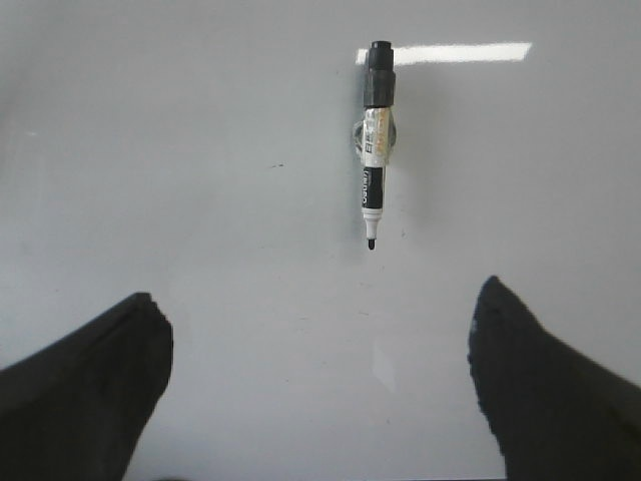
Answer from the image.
Need depth of the spot at (x=450, y=357) from the camera. (Unit: cm) Tell me briefly.
Answer: 38.7 centimetres from the camera.
What's the depth to the spot at (x=77, y=175)? (Unit: cm) Tell me briefly.
Answer: Depth: 35.5 centimetres.
What's the camera-distance offset of the spot at (x=604, y=200) beyond the spot at (x=587, y=400)? (Unit: cm) Tell me briefly.
Answer: Just about 27.9 centimetres.
Estimate how far from the lens the spot at (x=448, y=35) is. (Unit: cm) Tell me briefly.
Answer: Estimated at 32.6 centimetres.
What is the depth value of the spot at (x=113, y=312)? (Unit: cm) Tell me briefly.
Answer: It's about 9.8 centimetres away.
